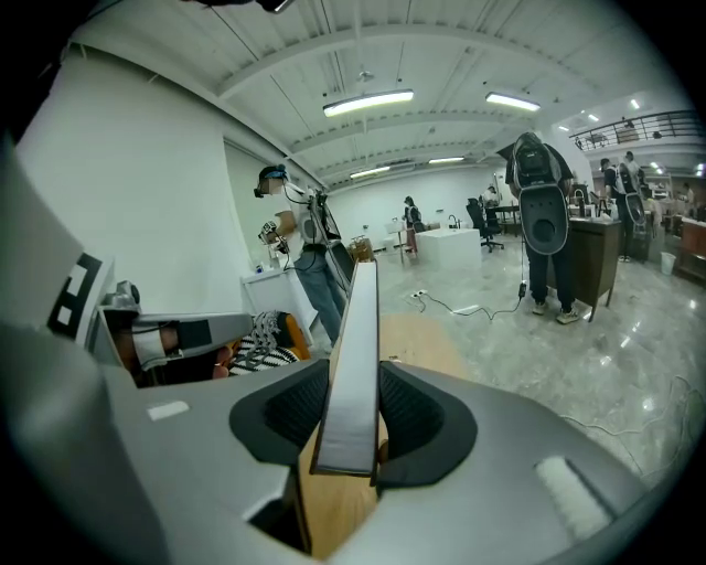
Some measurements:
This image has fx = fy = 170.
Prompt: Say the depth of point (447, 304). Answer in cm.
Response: Estimated at 161.0 centimetres.

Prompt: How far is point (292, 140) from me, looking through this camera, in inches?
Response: About 95.3 inches.

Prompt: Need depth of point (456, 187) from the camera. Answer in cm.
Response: 415.2 centimetres from the camera.

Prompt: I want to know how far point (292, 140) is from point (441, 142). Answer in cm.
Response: Just about 370.5 centimetres.

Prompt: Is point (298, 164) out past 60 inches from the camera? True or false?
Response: true

